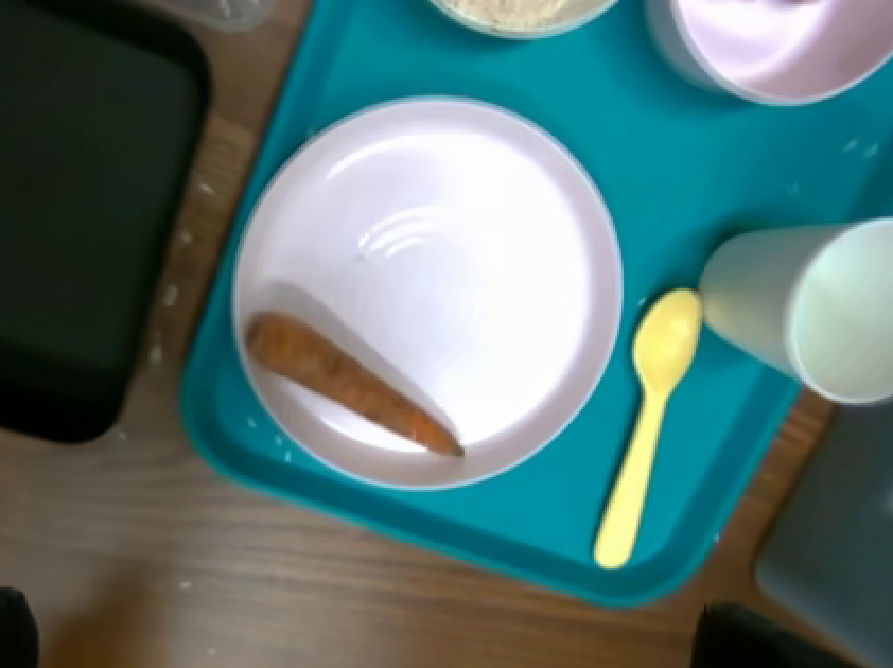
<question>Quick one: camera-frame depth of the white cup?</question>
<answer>29.8 centimeters</answer>
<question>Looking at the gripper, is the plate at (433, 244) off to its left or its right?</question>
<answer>right</answer>
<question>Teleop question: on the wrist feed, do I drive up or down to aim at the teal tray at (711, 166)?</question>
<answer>up</answer>
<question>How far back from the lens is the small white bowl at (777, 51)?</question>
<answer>32.7 centimeters</answer>
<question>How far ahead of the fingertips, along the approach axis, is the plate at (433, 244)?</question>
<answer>26.2 centimeters</answer>
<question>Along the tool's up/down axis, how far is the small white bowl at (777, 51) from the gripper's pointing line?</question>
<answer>7.1 centimeters up</answer>
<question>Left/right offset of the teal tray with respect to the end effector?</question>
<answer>17.4 centimeters right</answer>
